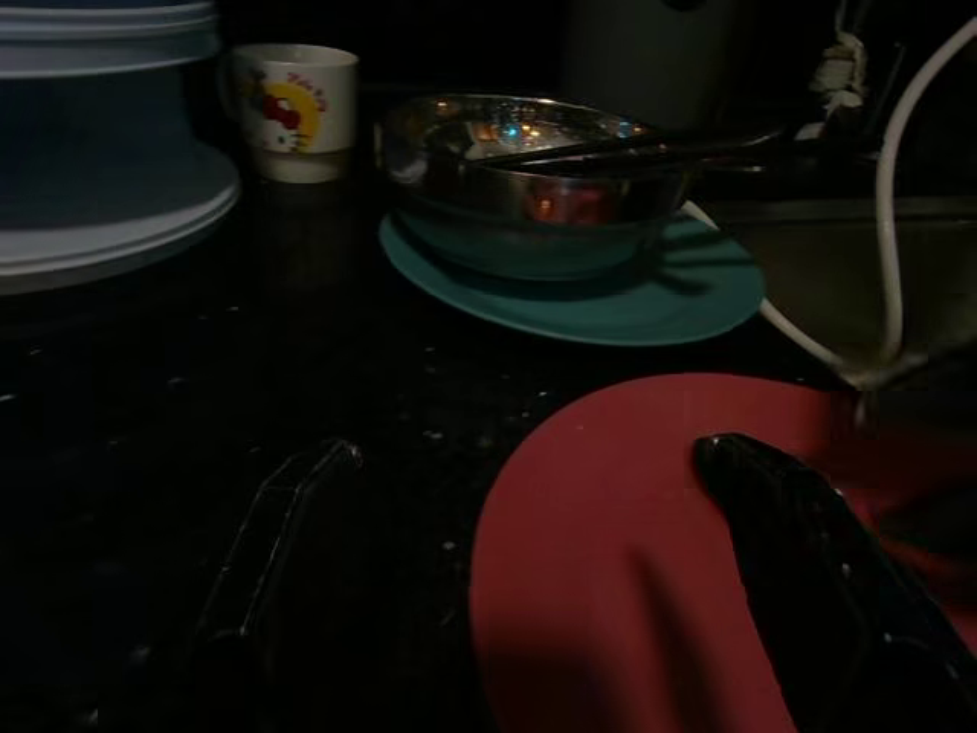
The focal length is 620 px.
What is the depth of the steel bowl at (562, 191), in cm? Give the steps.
Physical size ≈ 14.8 cm
Endpoints: (390, 176), (679, 202)
Size in the image = √((679 - 390)² + (202 - 176)²) = 290 px
Depth = focal length · physical size / size in the image = 620 · 14.8 / 290 = 31.6 cm
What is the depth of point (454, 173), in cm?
28.3
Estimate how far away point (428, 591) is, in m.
0.185
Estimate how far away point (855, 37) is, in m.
0.578
